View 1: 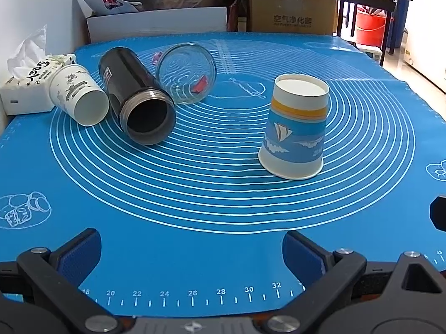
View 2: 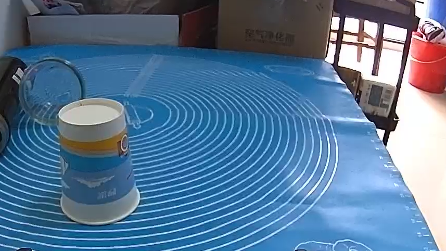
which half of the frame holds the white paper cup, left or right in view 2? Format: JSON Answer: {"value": "left"}
